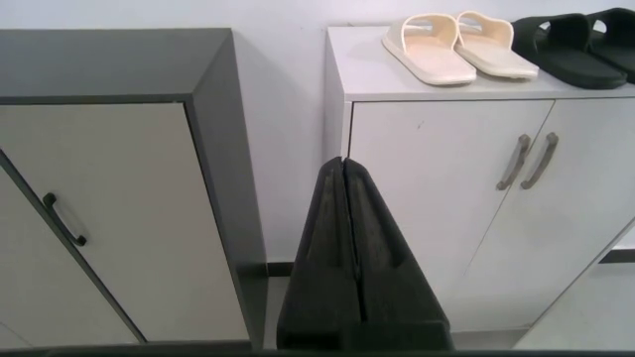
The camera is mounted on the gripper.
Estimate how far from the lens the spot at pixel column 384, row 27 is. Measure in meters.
0.521 m.

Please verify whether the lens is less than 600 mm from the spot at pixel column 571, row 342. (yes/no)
No.

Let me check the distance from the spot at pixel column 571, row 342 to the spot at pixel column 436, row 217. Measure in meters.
0.709 m.

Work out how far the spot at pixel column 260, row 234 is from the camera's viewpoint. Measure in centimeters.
79.9 cm.

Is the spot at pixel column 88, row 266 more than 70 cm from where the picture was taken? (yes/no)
No.

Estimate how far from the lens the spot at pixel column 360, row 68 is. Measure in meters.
0.396 m.

